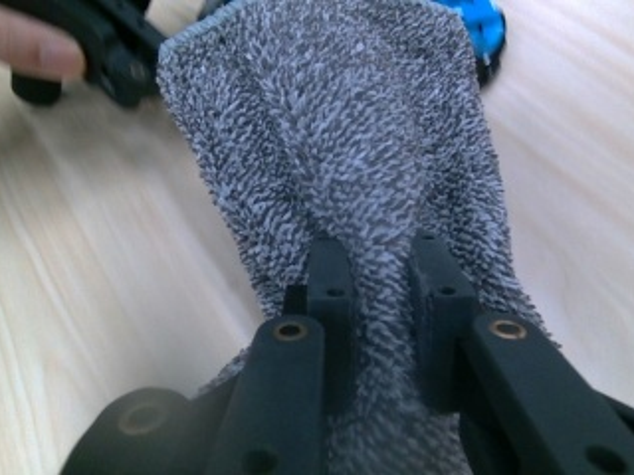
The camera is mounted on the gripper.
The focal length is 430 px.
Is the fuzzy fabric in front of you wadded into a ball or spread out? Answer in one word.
Spread
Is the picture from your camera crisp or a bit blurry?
A bit blurry
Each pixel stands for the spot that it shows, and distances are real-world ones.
Can you measure the point at (353, 129) to the point at (426, 141)?
2.1cm
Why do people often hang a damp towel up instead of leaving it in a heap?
So it dries without smelling musty
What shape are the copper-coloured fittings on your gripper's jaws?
Round, like rings
How far is it from the point at (359, 284) over to the cloth at (341, 119)?
4.0cm
